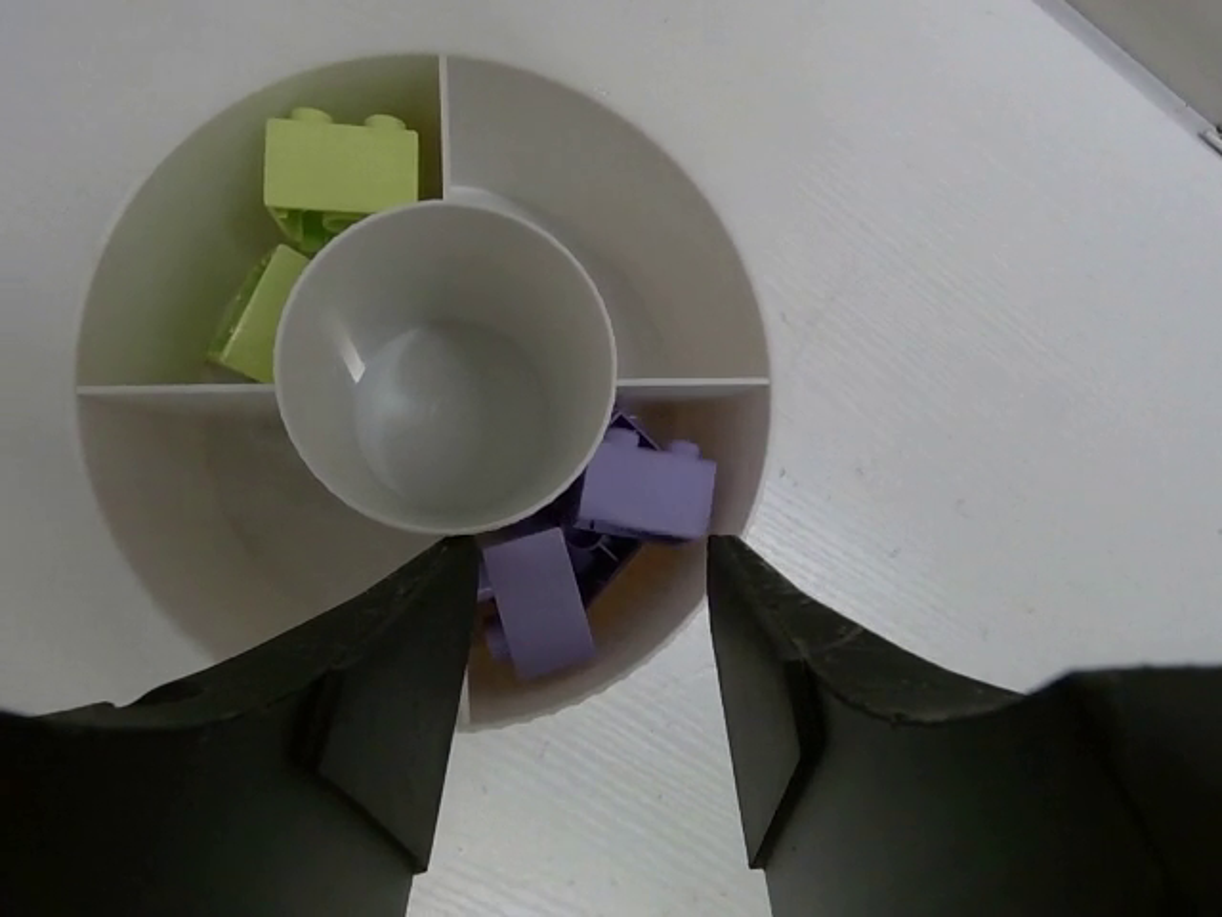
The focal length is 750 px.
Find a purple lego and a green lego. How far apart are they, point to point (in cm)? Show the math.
Purple lego: pixel (531, 577), depth ≈ 17.3 cm
Green lego: pixel (333, 172), depth ≈ 16.0 cm
Offset across the image ≈ 9.8 cm
Depth offset = 17.3 - 16.0 = 1.3 cm
Straight-line distance = √(offset across the image² + depth offset²) = √(9.8² + 1.3²) = 9.9 cm
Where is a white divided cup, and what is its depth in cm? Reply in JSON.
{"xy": [447, 342], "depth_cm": 22.1}
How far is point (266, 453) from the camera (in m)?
0.215
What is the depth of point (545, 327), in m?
0.171
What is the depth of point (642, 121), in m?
0.270
